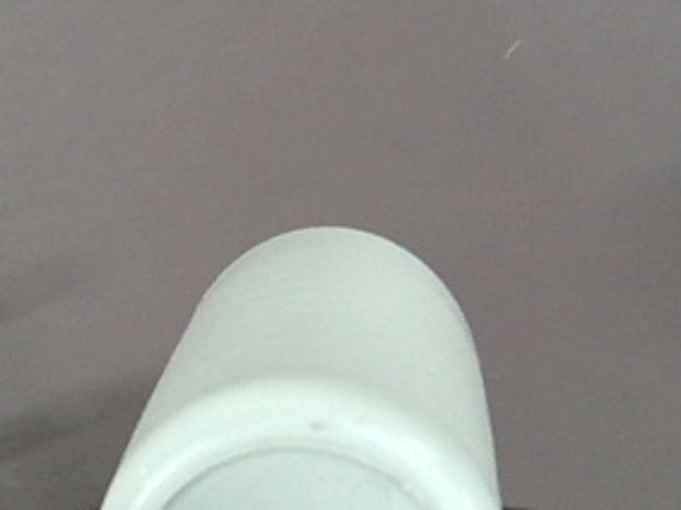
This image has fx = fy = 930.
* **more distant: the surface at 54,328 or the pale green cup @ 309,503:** surface at 54,328
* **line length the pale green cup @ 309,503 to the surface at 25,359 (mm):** 383
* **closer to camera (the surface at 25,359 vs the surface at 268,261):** surface at 268,261
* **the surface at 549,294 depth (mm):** 468
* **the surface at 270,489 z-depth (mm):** 124
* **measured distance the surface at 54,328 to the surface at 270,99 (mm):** 158
